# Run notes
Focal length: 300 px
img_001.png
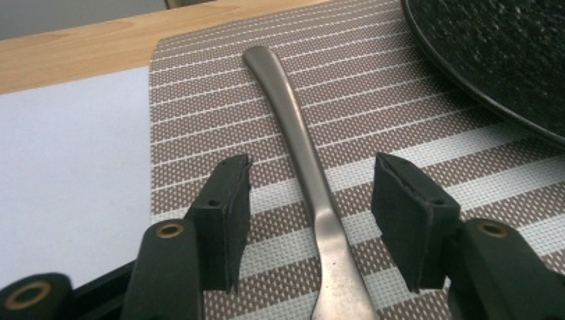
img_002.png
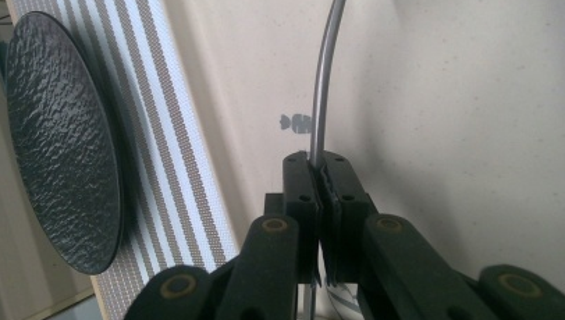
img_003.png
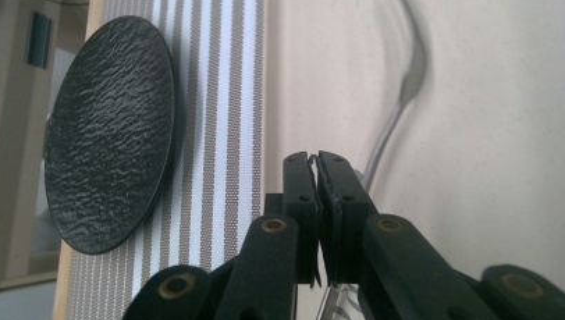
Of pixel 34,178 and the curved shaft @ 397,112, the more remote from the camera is pixel 34,178.
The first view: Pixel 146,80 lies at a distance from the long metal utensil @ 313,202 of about 117 mm.
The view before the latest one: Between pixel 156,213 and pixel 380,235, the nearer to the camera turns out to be pixel 380,235.
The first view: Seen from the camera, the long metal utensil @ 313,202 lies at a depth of 116 mm.
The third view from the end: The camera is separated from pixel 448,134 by 135 mm.
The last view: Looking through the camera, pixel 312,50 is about 176 mm away.
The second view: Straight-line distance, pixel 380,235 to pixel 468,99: 53 mm.
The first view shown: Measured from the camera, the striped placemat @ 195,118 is 148 mm away.
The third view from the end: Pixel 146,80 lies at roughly 166 mm from the camera.
